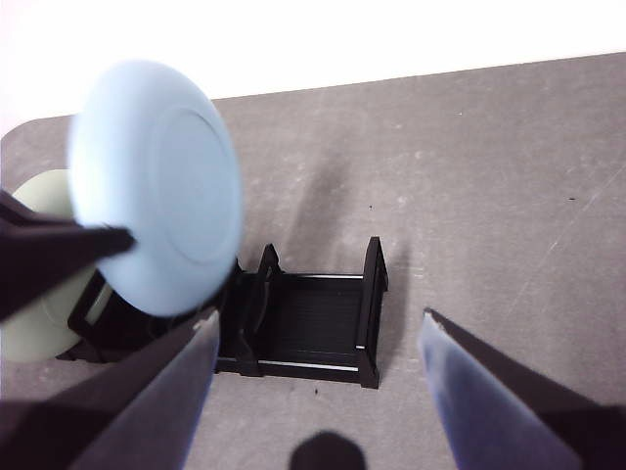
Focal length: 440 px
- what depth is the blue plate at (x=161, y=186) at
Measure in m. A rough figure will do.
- 0.28 m
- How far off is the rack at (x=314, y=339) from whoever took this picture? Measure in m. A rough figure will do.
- 0.45 m
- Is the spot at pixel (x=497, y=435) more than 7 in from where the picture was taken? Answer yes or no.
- no
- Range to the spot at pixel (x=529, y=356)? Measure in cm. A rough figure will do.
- 39 cm
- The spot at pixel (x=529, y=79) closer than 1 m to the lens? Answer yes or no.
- yes
